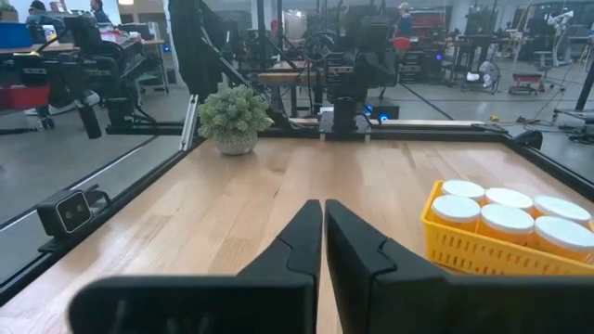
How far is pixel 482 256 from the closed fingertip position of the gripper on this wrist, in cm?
26.7

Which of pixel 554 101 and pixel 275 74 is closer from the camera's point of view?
pixel 275 74

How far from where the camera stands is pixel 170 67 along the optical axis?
14.061ft

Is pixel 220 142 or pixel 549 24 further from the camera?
pixel 549 24

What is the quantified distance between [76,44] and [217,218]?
1.782 ft

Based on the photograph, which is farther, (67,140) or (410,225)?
(67,140)

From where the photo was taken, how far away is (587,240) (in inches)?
10.34

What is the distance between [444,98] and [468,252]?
4.290 metres

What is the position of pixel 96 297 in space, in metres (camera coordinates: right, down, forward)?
(-0.023, 0.015, 0.034)

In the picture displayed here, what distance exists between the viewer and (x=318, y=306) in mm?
285

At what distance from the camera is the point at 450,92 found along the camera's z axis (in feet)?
14.214

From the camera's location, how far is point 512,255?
0.915ft

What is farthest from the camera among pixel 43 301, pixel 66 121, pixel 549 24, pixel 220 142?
pixel 549 24

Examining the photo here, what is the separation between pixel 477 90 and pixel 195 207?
4.930 meters

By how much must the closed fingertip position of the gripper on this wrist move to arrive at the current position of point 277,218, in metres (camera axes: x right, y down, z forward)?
(-0.035, 0.054, 0.316)

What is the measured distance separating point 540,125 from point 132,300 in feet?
14.452

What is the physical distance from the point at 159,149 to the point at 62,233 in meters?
0.378

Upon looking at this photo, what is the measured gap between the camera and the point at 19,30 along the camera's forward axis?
254.5 cm

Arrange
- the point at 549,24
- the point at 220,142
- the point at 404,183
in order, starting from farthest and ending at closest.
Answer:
1. the point at 549,24
2. the point at 220,142
3. the point at 404,183

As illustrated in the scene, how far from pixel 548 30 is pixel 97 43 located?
5.157 meters

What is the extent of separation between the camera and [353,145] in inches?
27.51

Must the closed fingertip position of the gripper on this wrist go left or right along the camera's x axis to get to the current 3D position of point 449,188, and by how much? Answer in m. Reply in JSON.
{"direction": "right", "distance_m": 0.172}

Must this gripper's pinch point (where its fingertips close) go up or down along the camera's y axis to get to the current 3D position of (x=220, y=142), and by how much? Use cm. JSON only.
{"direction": "up", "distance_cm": 6.7}

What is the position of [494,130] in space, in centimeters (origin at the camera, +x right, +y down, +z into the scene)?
(48.0, -8.7, 72.2)

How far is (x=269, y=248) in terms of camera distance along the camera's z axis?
2.72 inches

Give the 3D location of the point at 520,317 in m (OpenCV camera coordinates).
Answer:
(0.026, 0.018, 0.035)

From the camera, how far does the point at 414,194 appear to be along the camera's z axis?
0.485m
